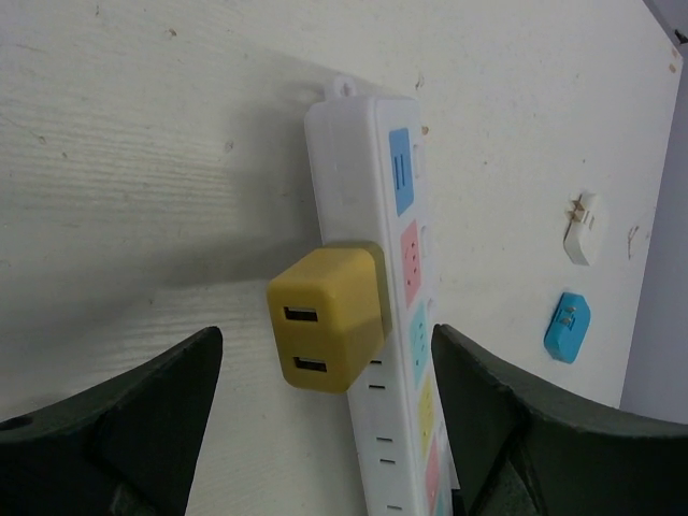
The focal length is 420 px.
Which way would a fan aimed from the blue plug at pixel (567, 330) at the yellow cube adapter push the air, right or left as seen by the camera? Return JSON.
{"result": "left"}
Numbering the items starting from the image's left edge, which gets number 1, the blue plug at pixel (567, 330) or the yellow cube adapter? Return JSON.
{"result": "the yellow cube adapter"}
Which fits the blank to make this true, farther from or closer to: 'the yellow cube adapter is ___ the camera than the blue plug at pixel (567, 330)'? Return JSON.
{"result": "closer to"}
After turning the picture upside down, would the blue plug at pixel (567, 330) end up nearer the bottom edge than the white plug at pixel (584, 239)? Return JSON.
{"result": "no"}
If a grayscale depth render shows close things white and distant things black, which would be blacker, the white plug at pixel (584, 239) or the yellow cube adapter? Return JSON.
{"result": "the white plug"}
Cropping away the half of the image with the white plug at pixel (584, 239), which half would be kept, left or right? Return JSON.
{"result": "left"}
